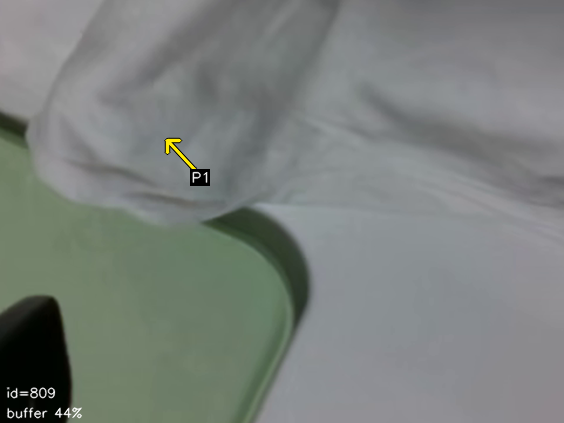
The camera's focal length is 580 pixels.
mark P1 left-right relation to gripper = Left.
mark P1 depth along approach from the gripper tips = 4.1 inches.
